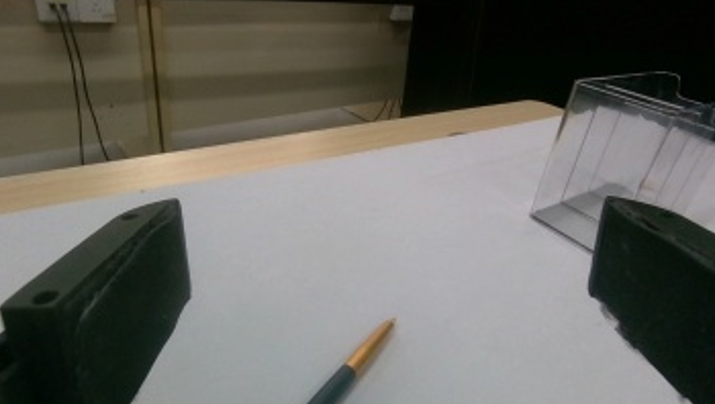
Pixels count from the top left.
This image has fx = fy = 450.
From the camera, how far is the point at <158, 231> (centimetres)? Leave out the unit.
7.6
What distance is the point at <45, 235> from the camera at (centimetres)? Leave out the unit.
24.0
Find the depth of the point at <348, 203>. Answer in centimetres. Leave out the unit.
31.3
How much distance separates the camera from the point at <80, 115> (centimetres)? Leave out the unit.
119.7
